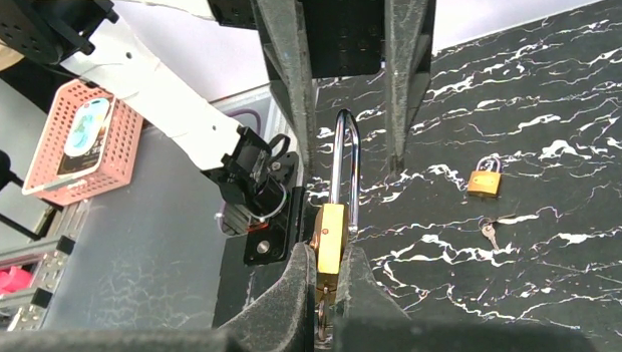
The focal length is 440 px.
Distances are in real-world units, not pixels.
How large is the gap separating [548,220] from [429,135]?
0.698ft

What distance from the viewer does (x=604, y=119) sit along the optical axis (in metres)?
0.51

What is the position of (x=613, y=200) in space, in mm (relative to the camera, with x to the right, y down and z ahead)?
(336, 26, 449)

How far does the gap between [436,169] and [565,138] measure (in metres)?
0.17

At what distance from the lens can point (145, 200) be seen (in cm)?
86.3

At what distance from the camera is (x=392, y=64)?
0.583ft

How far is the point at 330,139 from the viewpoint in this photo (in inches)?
28.42

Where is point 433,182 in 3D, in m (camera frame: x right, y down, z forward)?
(0.167, 0.008, 0.576)

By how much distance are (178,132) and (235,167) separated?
0.257 ft

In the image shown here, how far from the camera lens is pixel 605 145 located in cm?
49.0

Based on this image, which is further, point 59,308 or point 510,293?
point 59,308

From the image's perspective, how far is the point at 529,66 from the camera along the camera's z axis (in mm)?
614

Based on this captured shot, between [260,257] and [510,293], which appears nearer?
[510,293]

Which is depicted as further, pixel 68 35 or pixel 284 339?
pixel 68 35

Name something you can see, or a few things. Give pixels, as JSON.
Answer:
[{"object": "shackle", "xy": [346, 159]}]

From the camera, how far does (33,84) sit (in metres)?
1.42

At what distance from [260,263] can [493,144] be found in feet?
1.19

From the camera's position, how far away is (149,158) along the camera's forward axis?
3.081 ft
